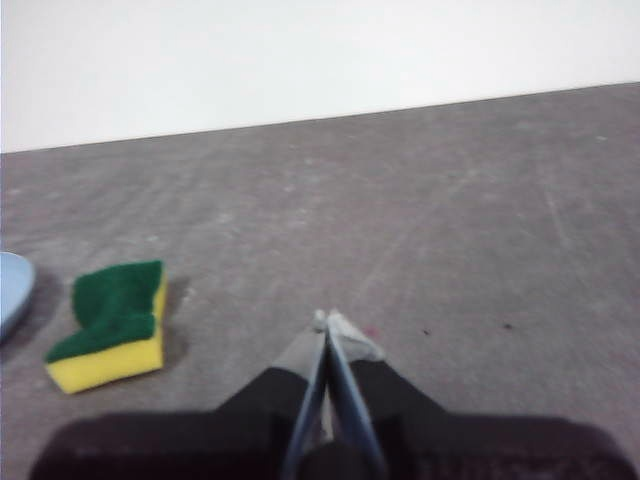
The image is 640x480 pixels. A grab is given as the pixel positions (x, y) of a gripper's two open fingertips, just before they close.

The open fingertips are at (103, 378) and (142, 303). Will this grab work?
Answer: No

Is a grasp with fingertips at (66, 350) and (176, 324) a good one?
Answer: Yes

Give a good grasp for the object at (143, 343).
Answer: [[46, 384], [183, 350]]

